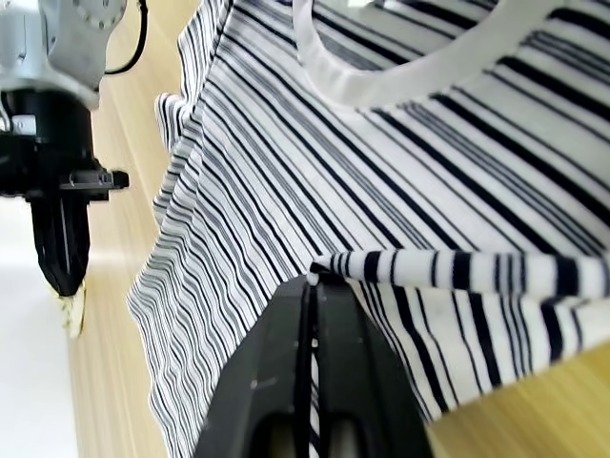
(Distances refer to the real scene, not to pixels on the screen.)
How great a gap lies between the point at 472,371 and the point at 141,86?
0.52 metres

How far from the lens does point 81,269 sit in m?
0.23

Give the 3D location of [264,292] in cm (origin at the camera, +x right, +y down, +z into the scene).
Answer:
(-2.8, 2.6, 17.5)

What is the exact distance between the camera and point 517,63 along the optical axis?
0.327 ft

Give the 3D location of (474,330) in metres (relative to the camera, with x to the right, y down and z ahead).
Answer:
(0.055, 0.027, 0.098)

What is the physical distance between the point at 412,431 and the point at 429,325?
65mm

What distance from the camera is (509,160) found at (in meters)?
0.09

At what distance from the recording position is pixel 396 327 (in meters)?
0.12

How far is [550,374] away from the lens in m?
0.09

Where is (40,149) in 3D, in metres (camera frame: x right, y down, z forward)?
(-0.185, -0.069, 0.196)

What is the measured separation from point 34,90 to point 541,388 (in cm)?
32.6

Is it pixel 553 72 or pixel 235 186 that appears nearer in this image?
pixel 553 72

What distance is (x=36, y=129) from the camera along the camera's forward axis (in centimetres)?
19.5

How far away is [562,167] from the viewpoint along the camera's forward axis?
82 mm

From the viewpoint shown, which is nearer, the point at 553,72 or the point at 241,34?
the point at 553,72

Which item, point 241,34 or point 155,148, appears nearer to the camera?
point 241,34

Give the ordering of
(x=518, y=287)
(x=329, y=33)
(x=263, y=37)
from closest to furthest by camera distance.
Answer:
1. (x=518, y=287)
2. (x=329, y=33)
3. (x=263, y=37)

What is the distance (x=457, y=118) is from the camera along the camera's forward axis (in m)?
0.11

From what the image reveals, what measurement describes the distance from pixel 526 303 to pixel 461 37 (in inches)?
3.97

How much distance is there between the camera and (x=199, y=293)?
9.97 inches

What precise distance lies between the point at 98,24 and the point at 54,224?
152 millimetres

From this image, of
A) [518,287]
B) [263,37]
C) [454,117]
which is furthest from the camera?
[263,37]

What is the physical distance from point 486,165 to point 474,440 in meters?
0.10
